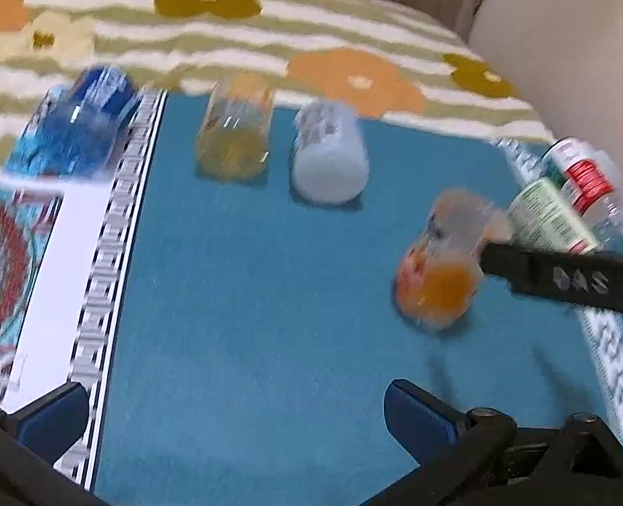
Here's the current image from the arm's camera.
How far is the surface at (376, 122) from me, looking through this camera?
Approximately 48.6 cm.
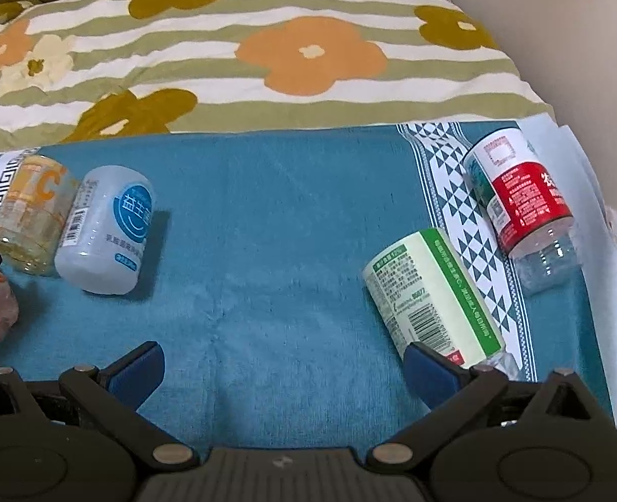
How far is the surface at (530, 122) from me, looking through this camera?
Approximately 34.3 cm.
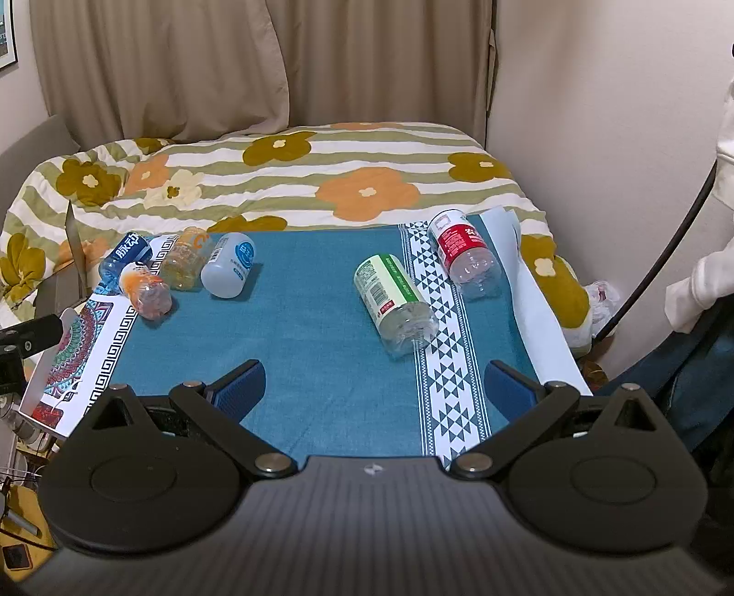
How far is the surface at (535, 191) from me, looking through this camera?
Approximately 109.0 cm.
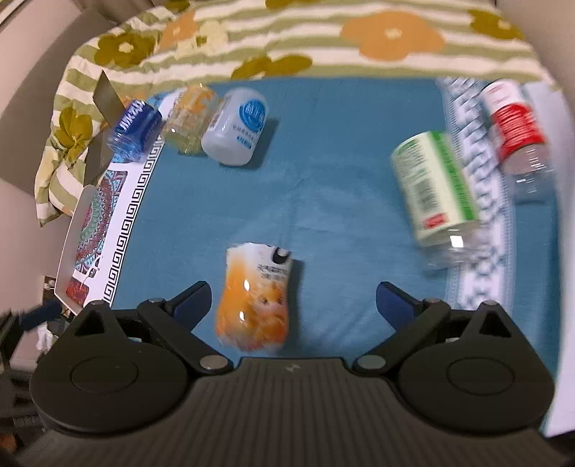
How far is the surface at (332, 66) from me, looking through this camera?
Approximately 56.8 cm.
